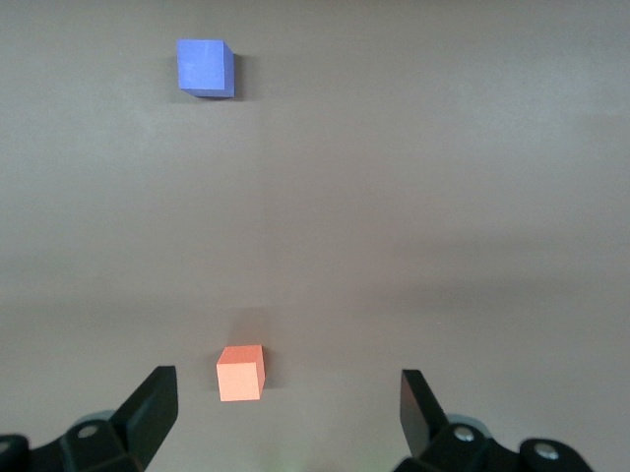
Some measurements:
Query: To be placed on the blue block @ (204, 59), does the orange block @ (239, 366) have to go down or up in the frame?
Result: up
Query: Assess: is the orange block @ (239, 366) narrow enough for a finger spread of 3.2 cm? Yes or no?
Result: No
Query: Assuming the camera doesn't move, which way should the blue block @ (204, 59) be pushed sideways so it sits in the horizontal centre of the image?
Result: right
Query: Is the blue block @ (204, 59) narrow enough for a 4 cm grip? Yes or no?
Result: No
